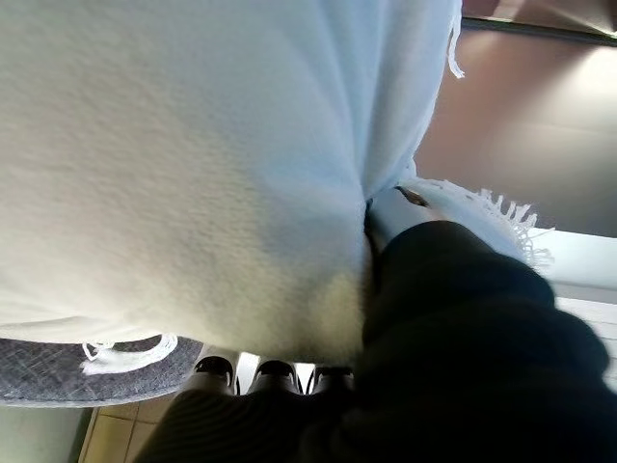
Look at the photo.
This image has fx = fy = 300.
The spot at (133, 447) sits 91 centimeters from the camera.
